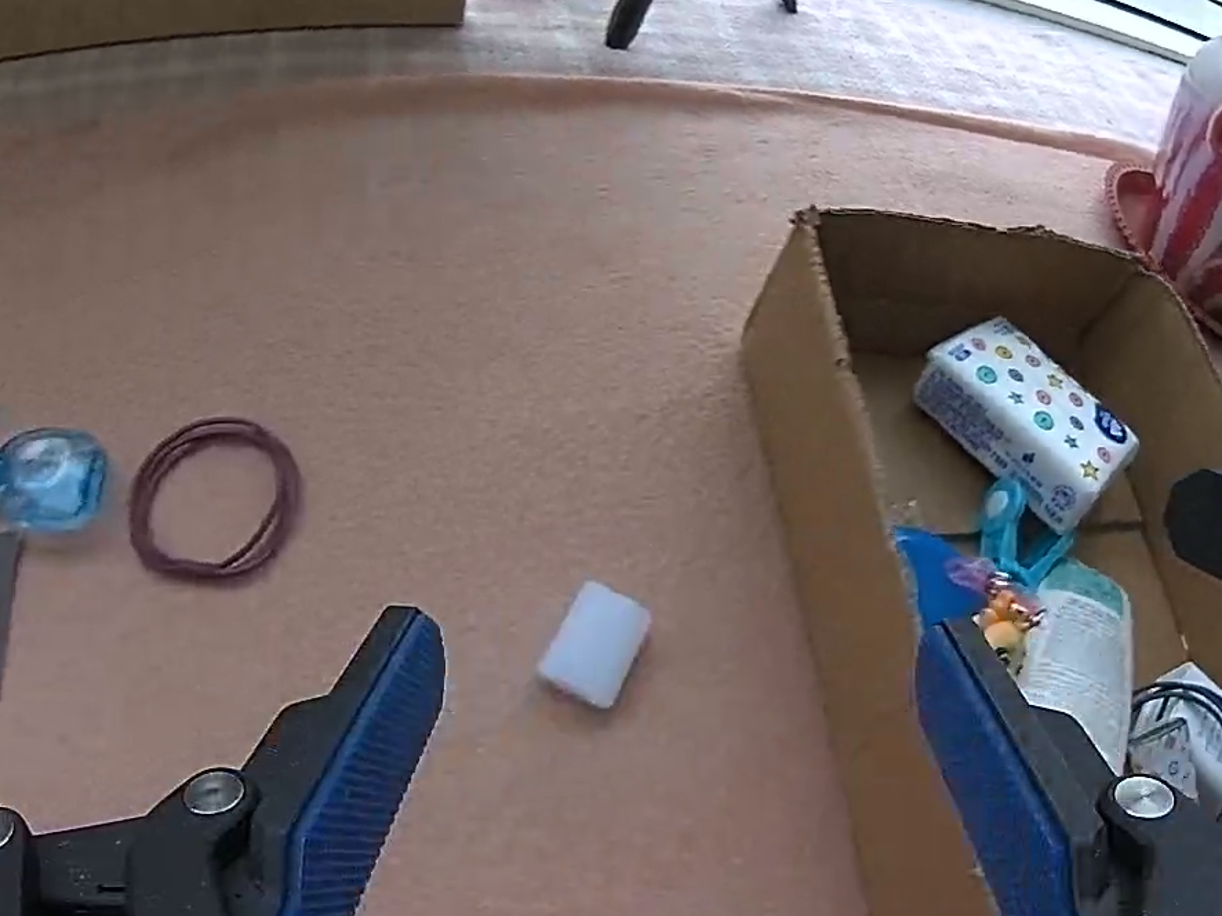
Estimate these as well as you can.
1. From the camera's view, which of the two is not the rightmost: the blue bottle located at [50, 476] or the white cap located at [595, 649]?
the blue bottle
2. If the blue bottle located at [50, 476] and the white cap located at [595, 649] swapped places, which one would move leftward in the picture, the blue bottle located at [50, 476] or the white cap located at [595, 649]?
the white cap
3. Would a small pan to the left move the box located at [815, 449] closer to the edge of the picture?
yes
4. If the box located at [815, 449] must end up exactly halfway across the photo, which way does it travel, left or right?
left
